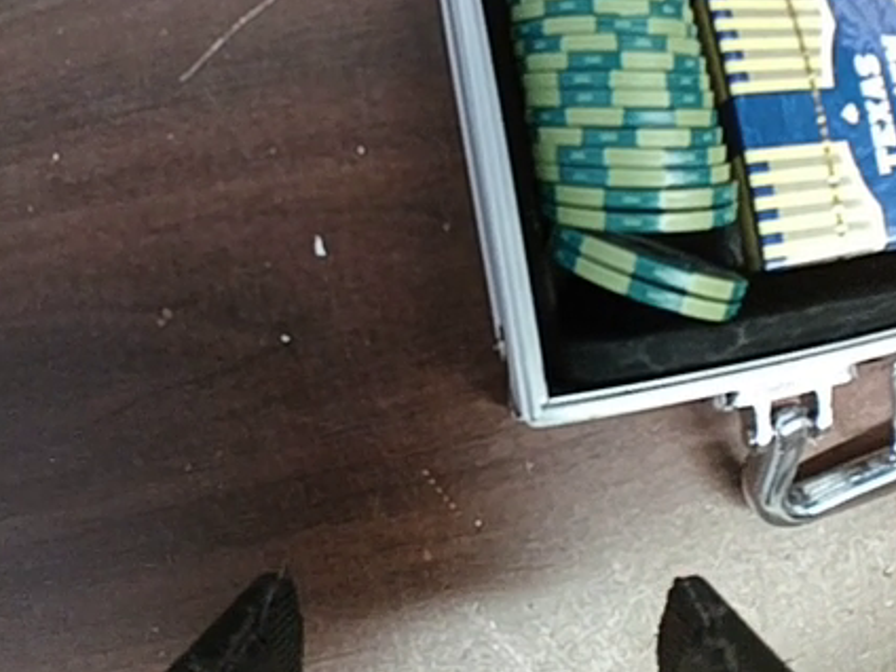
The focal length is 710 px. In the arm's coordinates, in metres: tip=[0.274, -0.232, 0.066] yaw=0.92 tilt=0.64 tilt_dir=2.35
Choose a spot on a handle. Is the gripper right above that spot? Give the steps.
Handle: pixel (789, 499)
Where the gripper would land: (452, 538)
Offset right in the image ~ 0.076 m
Offset up in the image ~ 0.006 m
Image right, in the arm's axes = (cos(yaw), sin(yaw)) = (cos(0.92), sin(0.92)) = (0.606, 0.796)
Image up, in the arm's axes = (-sin(yaw), cos(yaw)) = (-0.796, 0.606)
Move = offset right * image right + offset up * image up = 0.076 * (0.606, 0.796) + 0.006 * (-0.796, 0.606) = (0.041, 0.064) m
Target = tip + move = (0.274, -0.232) + (0.041, 0.064) = (0.315, -0.168) m
Distance to move = sqrt(0.041**2 + 0.064**2) = 0.076 m
Lined up (within 0.02 m)? 0.076 >= 0.02, so no
